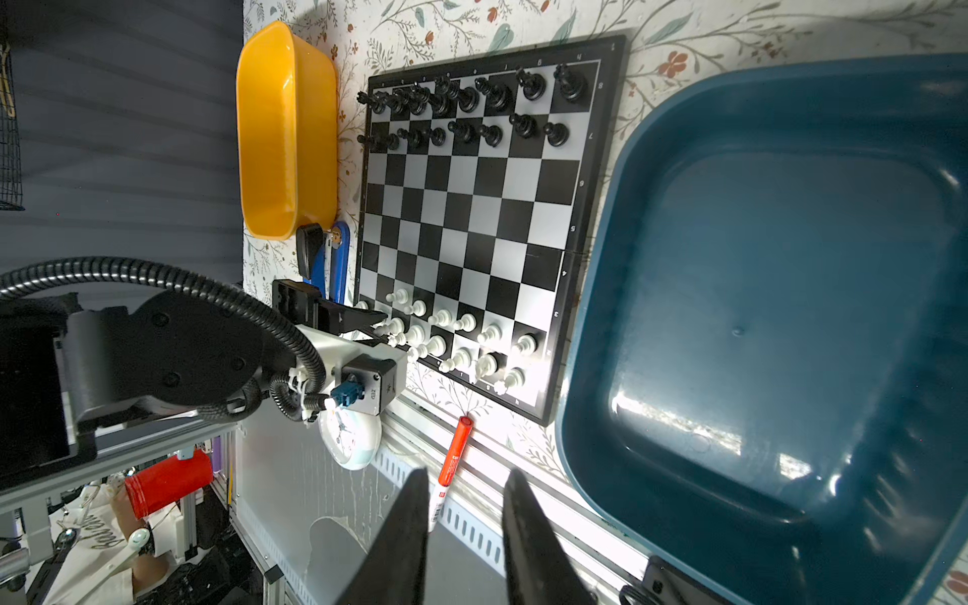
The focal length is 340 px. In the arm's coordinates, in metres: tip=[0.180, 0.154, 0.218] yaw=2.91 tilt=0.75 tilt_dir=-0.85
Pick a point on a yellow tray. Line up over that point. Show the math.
Yellow tray: pixel (304, 190)
Where the gripper would land: (627, 350)
Gap right in the image ~ -0.360 m
Gap up in the image ~ 0.153 m
Image right, in the arm's axes = (cos(yaw), sin(yaw)) = (cos(2.91), sin(2.91)) = (-0.973, 0.230)
Image up, in the arm's axes = (-sin(yaw), cos(yaw)) = (-0.230, -0.973)
Move = gap right * image right + gap up * image up = -0.360 * (-0.973, 0.230) + 0.153 * (-0.230, -0.973) = (0.315, -0.232) m
New position = tip + move = (0.180, 0.154) + (0.315, -0.232) = (0.495, -0.078) m
Length of the move = sqrt(0.315**2 + (-0.232)**2) = 0.391 m
Lined up to begin with (within 0.02 m)? 0.391 >= 0.02, so no
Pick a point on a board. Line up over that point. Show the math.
Board: pixel (475, 215)
Where the gripper would land: (627, 350)
Gap right in the image ~ -0.130 m
Gap up in the image ~ 0.106 m
Image right, in the arm's axes = (cos(yaw), sin(yaw)) = (cos(2.91), sin(2.91)) = (-0.973, 0.230)
Image up, in the arm's axes = (-sin(yaw), cos(yaw)) = (-0.230, -0.973)
Move = gap right * image right + gap up * image up = -0.130 * (-0.973, 0.230) + 0.106 * (-0.230, -0.973) = (0.102, -0.133) m
New position = tip + move = (0.180, 0.154) + (0.102, -0.133) = (0.282, 0.021) m
Length of the move = sqrt(0.102**2 + (-0.133)**2) = 0.168 m
Lined up to begin with (within 0.02 m)? 0.168 >= 0.02, so no
